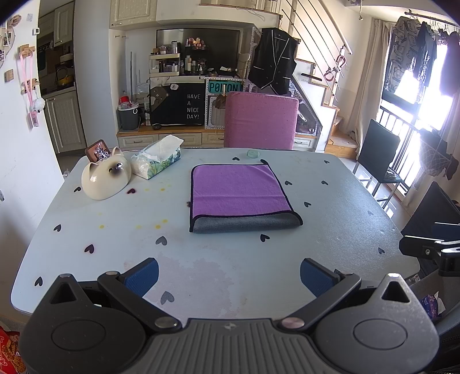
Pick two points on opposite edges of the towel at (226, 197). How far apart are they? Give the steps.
Real size ≈ 29.5 cm
Endpoints: (190, 199), (285, 194)
Size in pixels = √((285 − 190)² + (199 − 194)²) = 95 px
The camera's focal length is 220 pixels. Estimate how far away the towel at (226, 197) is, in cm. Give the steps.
Distance = focal length × real size / size in pixels = 220 × 29.5 / 95 = 68.3 cm
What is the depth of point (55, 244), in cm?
43.3
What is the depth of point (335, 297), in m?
0.07
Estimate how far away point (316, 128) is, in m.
2.38
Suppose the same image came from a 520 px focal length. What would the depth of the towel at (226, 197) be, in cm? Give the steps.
Distance = focal length × real size / size in pixels = 520 × 29.5 / 95 = 161.5 cm
